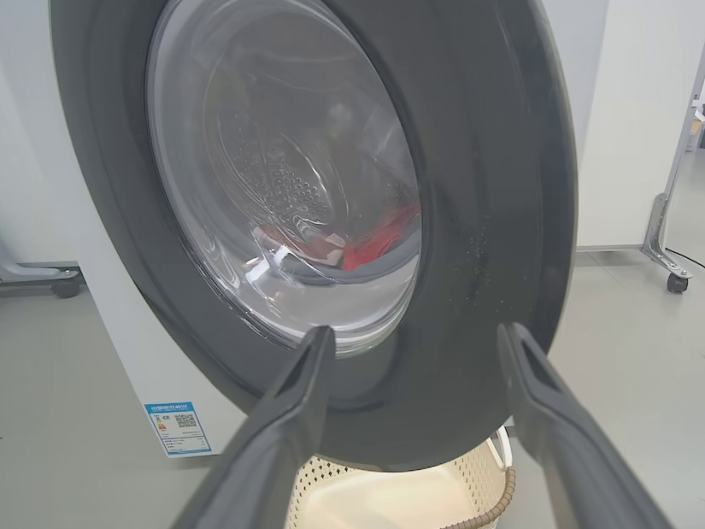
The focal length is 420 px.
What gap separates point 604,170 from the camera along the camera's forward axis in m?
0.982

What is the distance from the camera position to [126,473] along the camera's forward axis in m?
0.608

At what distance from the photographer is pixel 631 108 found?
921 mm

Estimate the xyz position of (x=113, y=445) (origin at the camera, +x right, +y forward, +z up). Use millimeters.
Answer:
(-358, 656, -273)

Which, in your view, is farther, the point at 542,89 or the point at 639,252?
the point at 639,252

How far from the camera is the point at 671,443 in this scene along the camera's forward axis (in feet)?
1.830

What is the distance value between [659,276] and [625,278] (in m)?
0.098

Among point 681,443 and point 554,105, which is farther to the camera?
point 681,443

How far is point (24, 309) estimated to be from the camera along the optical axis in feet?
3.421

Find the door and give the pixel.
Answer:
[478, 220]

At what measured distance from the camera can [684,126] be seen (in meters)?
0.936

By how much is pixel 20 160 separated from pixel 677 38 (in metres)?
1.465

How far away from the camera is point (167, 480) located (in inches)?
23.27

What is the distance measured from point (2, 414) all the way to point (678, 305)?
1356mm

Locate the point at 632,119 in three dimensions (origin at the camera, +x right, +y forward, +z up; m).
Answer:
(0.665, 0.930, 0.349)

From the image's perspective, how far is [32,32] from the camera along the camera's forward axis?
0.381 m

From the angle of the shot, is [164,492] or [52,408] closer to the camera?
[164,492]

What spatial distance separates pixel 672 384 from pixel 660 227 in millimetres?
561
